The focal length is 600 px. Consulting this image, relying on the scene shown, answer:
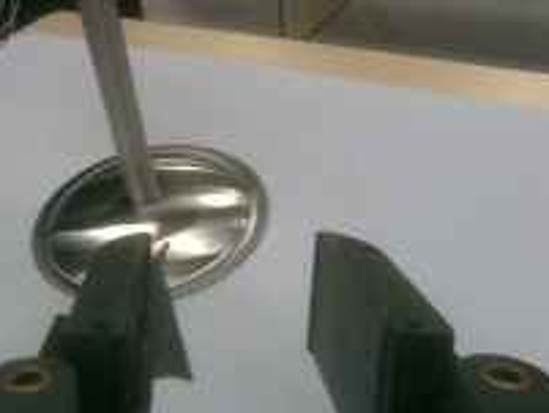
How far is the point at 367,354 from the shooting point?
0.266ft

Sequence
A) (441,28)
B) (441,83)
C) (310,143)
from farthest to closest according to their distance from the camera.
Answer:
(441,28), (441,83), (310,143)

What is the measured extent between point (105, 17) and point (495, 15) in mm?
2062

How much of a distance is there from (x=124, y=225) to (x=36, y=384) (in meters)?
0.29

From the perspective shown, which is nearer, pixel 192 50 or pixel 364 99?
pixel 364 99

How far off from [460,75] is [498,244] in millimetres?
220

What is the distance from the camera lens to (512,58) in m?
1.88

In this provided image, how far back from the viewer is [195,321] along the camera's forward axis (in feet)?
0.99

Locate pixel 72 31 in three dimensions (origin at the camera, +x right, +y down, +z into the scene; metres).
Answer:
(-0.211, -0.183, 0.606)

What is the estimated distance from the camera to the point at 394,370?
76 mm

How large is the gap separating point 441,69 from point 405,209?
0.682 ft

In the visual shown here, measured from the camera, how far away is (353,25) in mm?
2139

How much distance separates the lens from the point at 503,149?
15.74 inches

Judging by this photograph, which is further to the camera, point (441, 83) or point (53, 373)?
point (441, 83)

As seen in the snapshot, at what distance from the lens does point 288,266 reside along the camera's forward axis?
0.33 meters

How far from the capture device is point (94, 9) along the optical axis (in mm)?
277

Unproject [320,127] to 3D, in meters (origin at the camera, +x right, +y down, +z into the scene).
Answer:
(0.031, -0.055, 0.432)

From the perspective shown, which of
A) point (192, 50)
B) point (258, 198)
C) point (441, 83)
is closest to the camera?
point (258, 198)

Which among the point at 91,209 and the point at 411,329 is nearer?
the point at 411,329

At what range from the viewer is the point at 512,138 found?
40.9 centimetres

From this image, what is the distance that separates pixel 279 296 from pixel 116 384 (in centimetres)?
24.2

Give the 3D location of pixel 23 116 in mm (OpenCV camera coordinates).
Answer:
(-207, -75, 470)

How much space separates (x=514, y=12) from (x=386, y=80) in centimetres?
182.7
